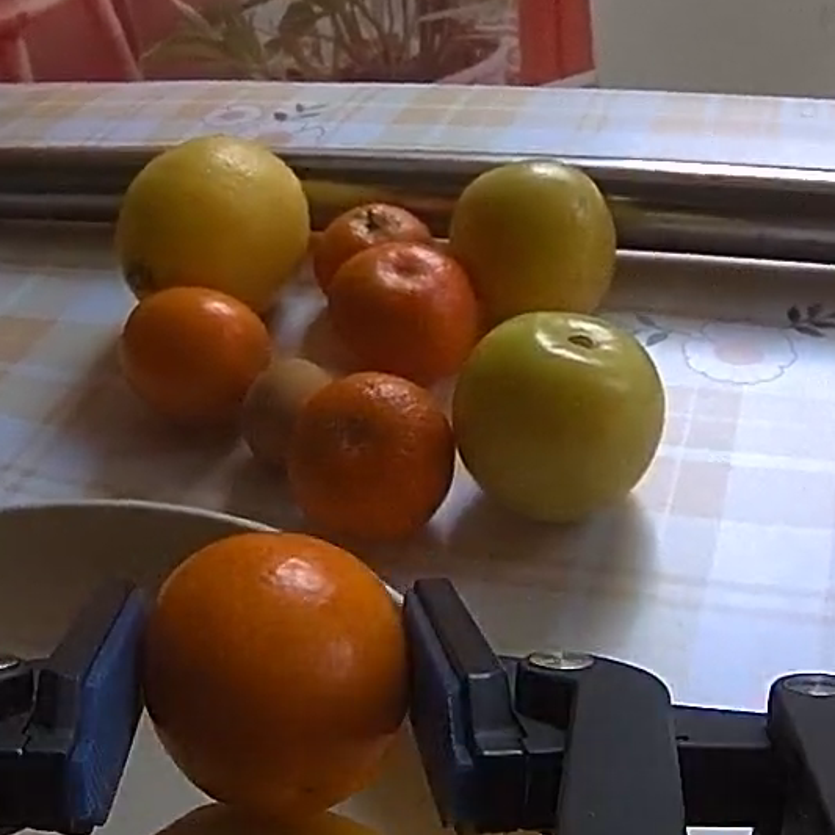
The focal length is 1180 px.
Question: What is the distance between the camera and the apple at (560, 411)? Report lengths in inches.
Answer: 9.3 in

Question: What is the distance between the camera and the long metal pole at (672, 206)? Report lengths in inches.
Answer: 12.9 in

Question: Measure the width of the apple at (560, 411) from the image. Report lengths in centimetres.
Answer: 4.6 cm

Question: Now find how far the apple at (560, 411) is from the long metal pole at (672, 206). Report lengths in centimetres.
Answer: 11.9 cm

